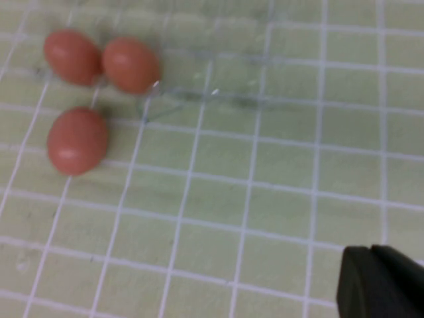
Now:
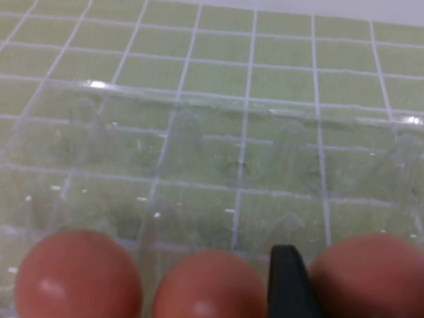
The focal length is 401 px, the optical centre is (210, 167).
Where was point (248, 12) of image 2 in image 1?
out of view
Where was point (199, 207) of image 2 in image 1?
[153, 14]
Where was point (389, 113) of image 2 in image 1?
out of view
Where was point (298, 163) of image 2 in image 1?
out of view
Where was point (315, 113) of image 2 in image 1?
out of view
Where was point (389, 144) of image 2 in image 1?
out of view
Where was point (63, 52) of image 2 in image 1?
out of view
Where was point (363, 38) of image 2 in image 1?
out of view
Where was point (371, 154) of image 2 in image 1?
out of view
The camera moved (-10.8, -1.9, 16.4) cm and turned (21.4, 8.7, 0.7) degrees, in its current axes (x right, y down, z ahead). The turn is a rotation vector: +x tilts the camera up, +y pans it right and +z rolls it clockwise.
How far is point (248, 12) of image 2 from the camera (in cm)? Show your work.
Same point in image 1: out of view, so can't triangulate
Estimated depth ≈ 38.0 cm
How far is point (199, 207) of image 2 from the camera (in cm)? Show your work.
Same point in image 1: (153, 14)
Lens distortion: small
Without the rotation = (153, 14) rotated by (-21.4, -8.7, -0.7) degrees = (93, 170)
Parallax in x = 93 - 199 = -106 px
Pixels from centre = 93 - 210 = -117 px
Depth = (focal length × move right - pixels from centre × move ahead) / parallax = (401 × (-10.8) - (-117) × 16.4) / (-106) = (-4330.8 - (-1918.8)) / (-106) = -2412 / (-106) = 22.8 cm
